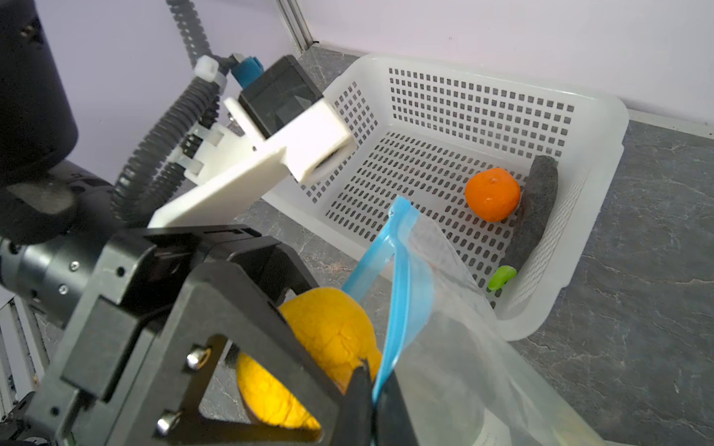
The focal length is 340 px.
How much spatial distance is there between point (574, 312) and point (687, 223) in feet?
0.493

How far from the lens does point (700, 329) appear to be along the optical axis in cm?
29.1

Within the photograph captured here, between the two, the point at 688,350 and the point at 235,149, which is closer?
the point at 235,149

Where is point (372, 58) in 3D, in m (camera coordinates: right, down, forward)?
(0.024, -0.226, 0.475)

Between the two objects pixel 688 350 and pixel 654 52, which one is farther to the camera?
pixel 654 52

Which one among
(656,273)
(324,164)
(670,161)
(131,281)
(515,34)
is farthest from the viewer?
(515,34)

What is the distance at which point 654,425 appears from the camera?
274mm

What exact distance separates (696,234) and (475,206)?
0.214 m

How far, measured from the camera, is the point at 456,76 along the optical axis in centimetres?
40.6

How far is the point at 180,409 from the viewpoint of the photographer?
11.7cm

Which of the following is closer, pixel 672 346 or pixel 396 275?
pixel 396 275

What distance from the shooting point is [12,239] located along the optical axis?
13.7cm

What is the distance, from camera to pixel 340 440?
0.228ft

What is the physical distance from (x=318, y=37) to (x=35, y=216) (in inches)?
30.12

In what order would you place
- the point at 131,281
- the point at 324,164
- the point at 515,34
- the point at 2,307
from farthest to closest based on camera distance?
the point at 2,307 → the point at 515,34 → the point at 324,164 → the point at 131,281

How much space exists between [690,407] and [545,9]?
1.409 feet

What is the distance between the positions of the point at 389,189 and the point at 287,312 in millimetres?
346

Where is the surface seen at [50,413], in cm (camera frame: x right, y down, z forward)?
(-9.5, 5.5, 11.4)

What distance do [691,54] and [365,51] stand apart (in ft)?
1.745

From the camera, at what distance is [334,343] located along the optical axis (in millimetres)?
133

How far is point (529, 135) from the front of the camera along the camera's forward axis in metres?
0.389

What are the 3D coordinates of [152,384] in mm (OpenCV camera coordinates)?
(-63, 46, 110)

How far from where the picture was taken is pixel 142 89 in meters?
0.624
